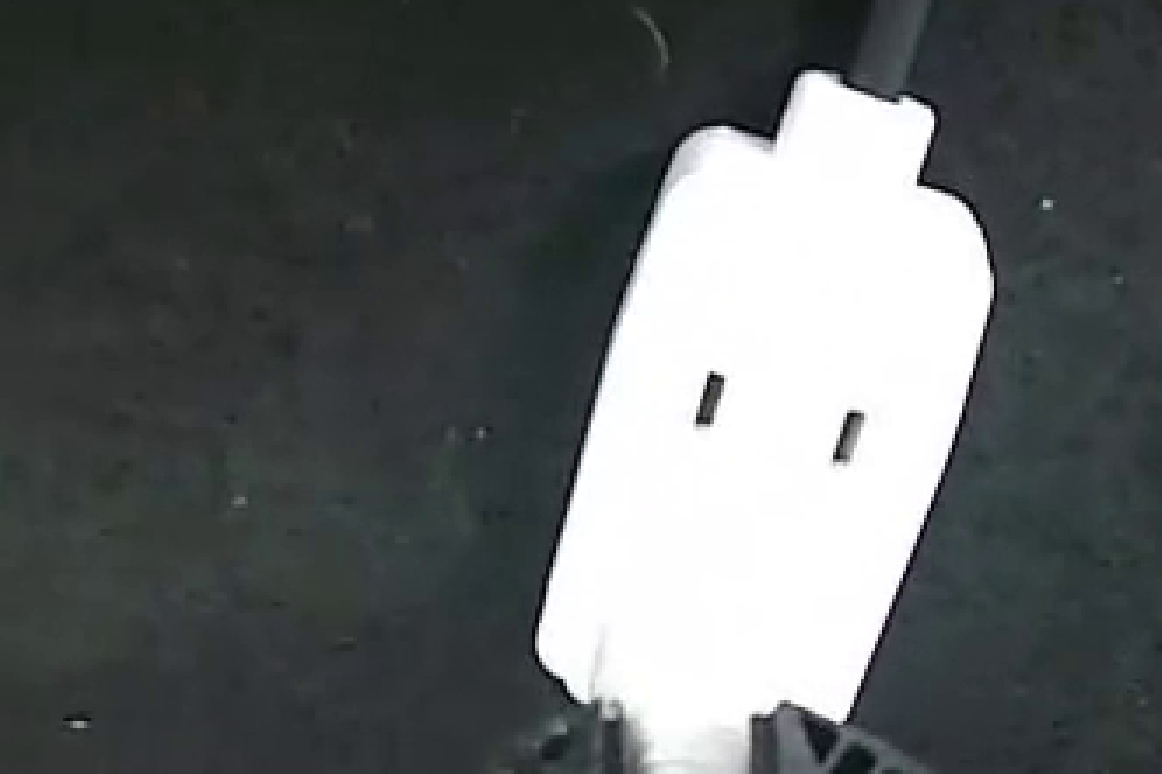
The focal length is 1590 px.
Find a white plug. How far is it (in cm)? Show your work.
Location: (806, 302)
Edge pixels: (583, 456), (908, 565)
Size in the image = sqrt((908 - 583)^2 + (565 - 456)^2) = 343 px
Actual size ≈ 3.0 cm
Depth = focal length * actual size / size in the image = 1590 * 3.0 / 343 = 13.9 cm
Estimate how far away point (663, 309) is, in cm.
13.3
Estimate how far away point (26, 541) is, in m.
0.152
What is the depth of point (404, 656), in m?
0.160
